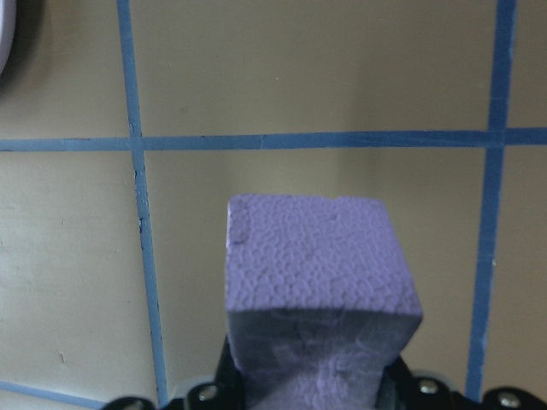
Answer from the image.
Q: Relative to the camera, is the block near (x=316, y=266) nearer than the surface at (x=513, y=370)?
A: Yes.
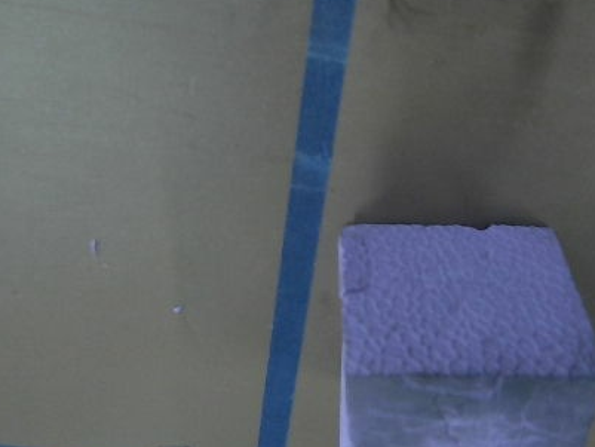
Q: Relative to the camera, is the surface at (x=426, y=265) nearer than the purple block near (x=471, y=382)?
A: No.
